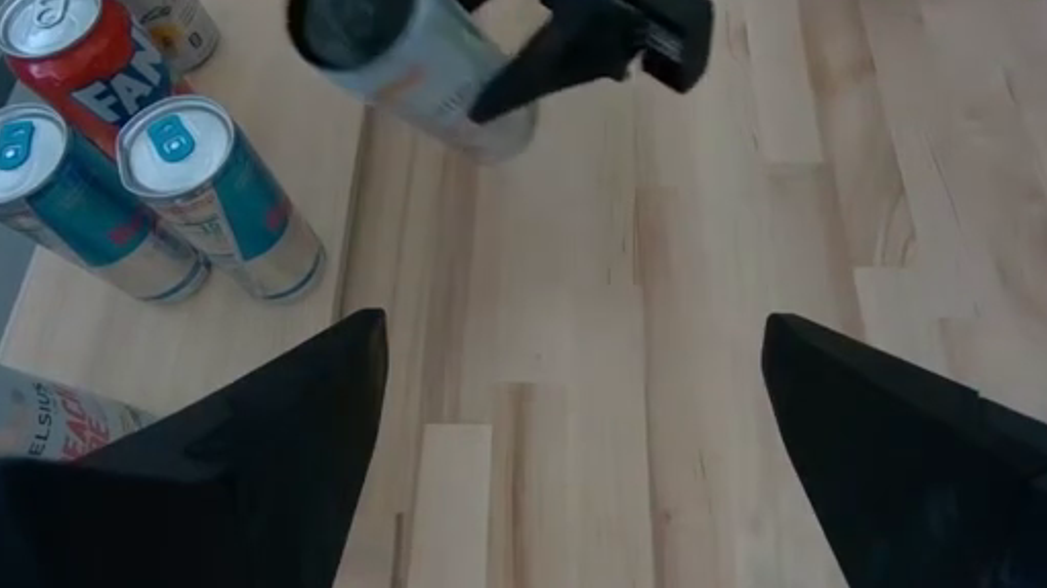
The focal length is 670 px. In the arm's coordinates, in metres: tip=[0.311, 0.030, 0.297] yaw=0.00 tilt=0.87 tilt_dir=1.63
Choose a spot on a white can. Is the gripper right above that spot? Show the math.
White can: at (390, 39)
Spot straight below the gripper: (593, 533)
Error right in the picture ≈ -0.068 m
Error up in the picture ≈ 0.143 m
Picture right, in the arm's axes = (cos(yaw), sin(yaw)) = (cos(0.00), sin(0.00)) = (1.000, 0.000)
Picture up, in the arm's axes = (-sin(yaw), cos(yaw)) = (0.000, 1.000)
Move = error right × picture right + error up × picture up = -0.068 × (1.000, 0.000) + 0.143 × (0.000, 1.000) = (-0.068, 0.143) m
New position = tip + move = (0.311, 0.030) + (-0.068, 0.143) = (0.243, 0.173) m
Length of the move = √((-0.068)² + 0.143²) = 0.158 m
Lined up (within 0.02 m)? 0.158 ≥ 0.02, so no
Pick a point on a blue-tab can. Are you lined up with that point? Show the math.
Blue-tab can: at (29, 173)
Spot straight below the gripper: (593, 533)
Error right in the picture ≈ -0.237 m
Error up in the picture ≈ 0.125 m
Picture right, in the arm's axes = (cos(yaw), sin(yaw)) = (cos(0.00), sin(0.00)) = (1.000, 0.000)
Picture up, in the arm's axes = (-sin(yaw), cos(yaw)) = (0.000, 1.000)
Move = error right × picture right + error up × picture up = -0.237 × (1.000, 0.000) + 0.125 × (0.000, 1.000) = (-0.237, 0.125) m
New position = tip + move = (0.311, 0.030) + (-0.237, 0.125) = (0.074, 0.155) m
Length of the move = √((-0.237)² + 0.125²) = 0.268 m
Lined up (within 0.02 m)? 0.268 ≥ 0.02, so no
